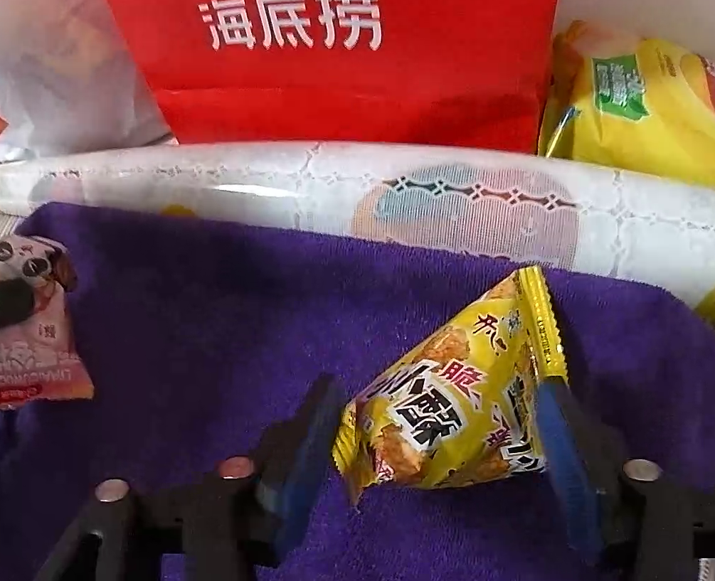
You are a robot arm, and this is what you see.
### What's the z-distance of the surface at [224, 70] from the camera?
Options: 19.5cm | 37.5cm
19.5cm

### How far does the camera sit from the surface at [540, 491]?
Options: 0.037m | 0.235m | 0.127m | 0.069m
0.127m

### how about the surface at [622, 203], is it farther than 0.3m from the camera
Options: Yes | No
No

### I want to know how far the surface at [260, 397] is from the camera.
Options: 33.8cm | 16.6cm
16.6cm

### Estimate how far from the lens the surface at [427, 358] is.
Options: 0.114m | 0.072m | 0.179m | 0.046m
0.114m

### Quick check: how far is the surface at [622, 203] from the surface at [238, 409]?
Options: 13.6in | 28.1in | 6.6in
6.6in

